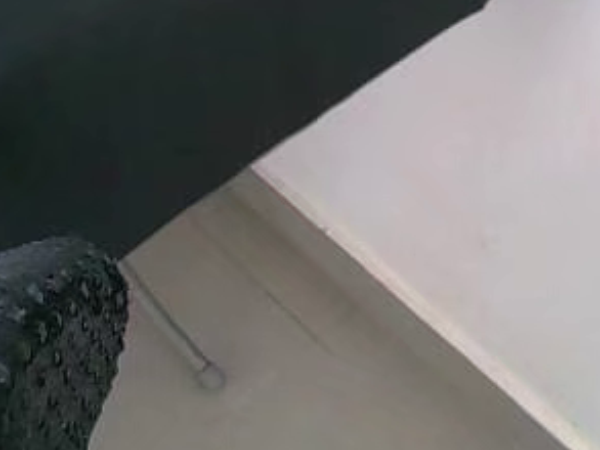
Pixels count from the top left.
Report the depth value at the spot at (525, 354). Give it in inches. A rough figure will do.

approximately 32 in

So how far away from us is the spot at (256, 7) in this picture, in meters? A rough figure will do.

approximately 0.29 m

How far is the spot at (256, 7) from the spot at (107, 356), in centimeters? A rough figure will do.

approximately 21 cm

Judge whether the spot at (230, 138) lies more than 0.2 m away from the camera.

yes

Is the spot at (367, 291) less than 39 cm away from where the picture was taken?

no

